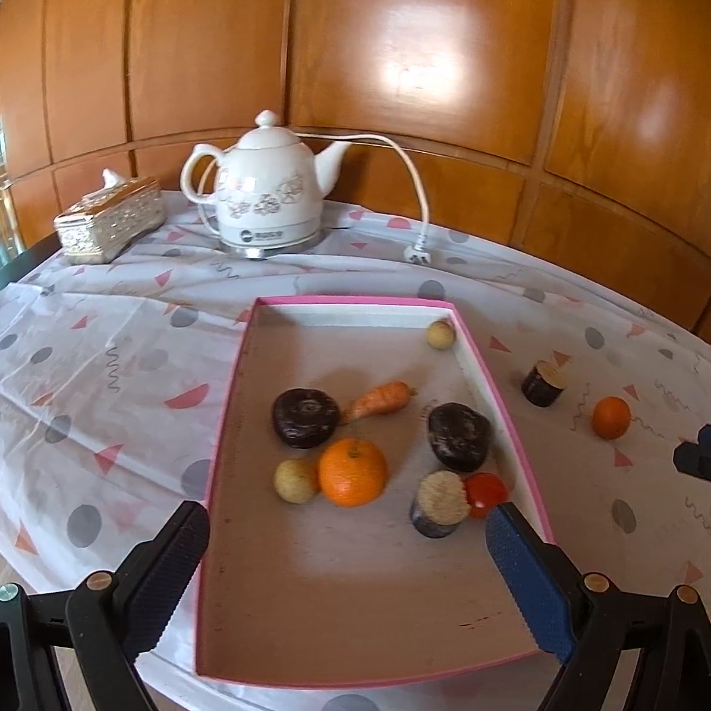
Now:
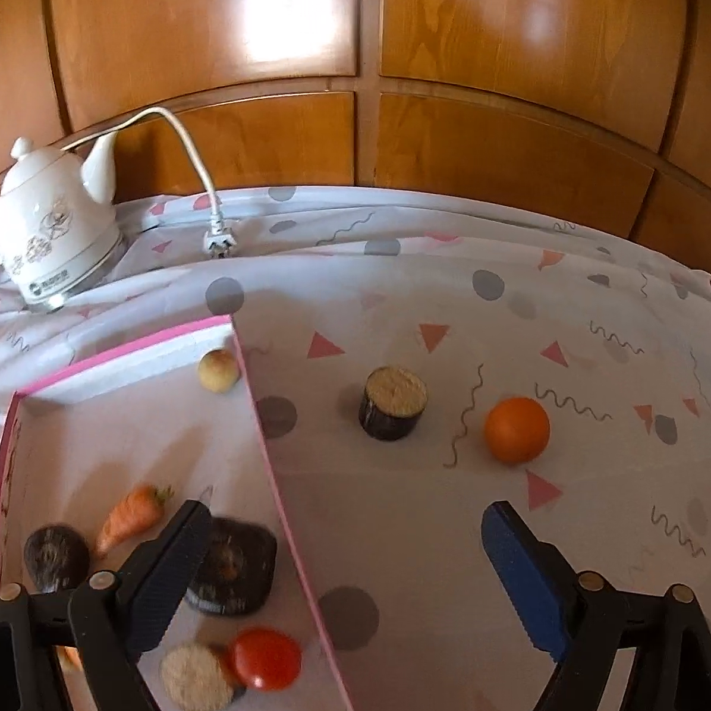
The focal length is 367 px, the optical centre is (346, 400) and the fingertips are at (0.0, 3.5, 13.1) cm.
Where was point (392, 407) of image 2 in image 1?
[550, 381]
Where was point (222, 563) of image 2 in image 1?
[466, 429]
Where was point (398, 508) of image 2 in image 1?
[546, 441]
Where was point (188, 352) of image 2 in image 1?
[413, 319]
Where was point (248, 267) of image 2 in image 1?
[446, 279]
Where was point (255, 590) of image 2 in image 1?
[483, 452]
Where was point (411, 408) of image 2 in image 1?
[559, 385]
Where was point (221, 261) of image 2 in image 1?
[427, 269]
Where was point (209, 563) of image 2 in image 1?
[457, 427]
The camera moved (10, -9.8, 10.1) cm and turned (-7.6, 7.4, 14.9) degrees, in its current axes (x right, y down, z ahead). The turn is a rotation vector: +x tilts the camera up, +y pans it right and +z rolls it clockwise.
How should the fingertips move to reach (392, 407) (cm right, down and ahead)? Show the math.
Same point in image 1: (550, 381)
Lens distortion: too large to triangulate
Depth ≈ 19.3 cm
Right of the camera = (x - centre x) × depth / focal length = (392 - 346) × 19.3 / 367 = 2.4 cm
Down from the camera = (y - centre y) × depth / focal length = (407 - 400) × 19.3 / 367 = 0.4 cm
Offset = (right, down, depth) - fingertips = (2.4, 0.4, 19.3) - (0.0, 3.5, 13.1) = (2.4, -3.1, 6.2) cm
If I closed now, would that point be between the fingertips? no
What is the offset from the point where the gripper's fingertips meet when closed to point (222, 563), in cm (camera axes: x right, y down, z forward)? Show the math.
Same point in image 1: (466, 429)
Lens distortion: too large to triangulate
Depth ≈ 13.7 cm
Right of the camera ≈ -5.2 cm
Down from the camera ≈ 6.9 cm
Offset = (right, down, depth) - fingertips = (-5.2, 6.9, 13.7) - (0.0, 3.5, 13.1) = (-5.2, 3.4, 0.6) cm
If I closed now, would that point be between the fingertips? no
